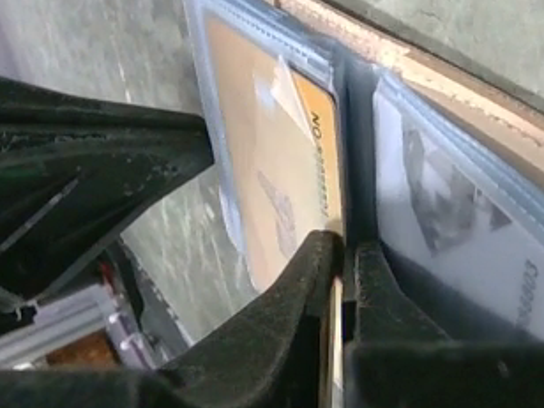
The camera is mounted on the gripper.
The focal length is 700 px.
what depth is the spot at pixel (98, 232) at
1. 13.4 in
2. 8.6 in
2.
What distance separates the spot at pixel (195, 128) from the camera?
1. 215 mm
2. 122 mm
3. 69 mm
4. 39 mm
1.
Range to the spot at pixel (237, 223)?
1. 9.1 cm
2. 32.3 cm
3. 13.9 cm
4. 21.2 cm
4.
